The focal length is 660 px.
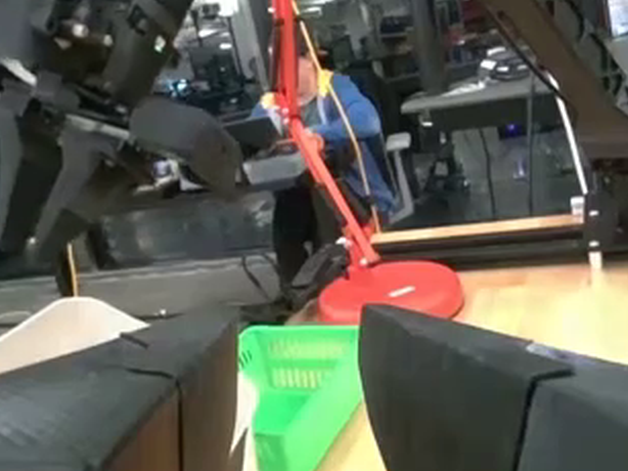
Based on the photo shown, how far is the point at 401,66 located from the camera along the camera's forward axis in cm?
311.1

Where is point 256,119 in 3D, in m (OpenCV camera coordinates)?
(-0.210, -0.413, 2.349)

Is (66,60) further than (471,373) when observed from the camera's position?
Yes

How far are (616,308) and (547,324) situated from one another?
0.213 feet

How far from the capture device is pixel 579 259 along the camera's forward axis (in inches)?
29.71

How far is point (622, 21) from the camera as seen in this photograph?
1388mm

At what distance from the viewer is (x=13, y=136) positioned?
0.35 m

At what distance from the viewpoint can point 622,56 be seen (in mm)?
1241

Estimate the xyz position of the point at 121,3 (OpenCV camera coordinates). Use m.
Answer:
(-0.101, -0.122, 0.336)

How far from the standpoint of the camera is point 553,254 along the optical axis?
0.76 m

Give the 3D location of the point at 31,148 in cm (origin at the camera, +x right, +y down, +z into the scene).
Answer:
(-15.8, -4.9, 35.4)

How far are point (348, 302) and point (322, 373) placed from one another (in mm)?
132

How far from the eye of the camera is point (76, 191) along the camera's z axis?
0.36 metres

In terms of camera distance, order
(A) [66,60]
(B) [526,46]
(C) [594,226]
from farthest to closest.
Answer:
1. (C) [594,226]
2. (B) [526,46]
3. (A) [66,60]

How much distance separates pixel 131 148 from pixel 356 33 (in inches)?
116.37

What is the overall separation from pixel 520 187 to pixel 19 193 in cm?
324.7

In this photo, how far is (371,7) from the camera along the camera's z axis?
3090mm

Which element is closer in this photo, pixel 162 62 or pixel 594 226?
pixel 162 62

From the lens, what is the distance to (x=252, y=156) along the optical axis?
90.87 inches

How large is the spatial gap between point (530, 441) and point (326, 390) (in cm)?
45.9

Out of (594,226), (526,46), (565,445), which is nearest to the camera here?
(565,445)
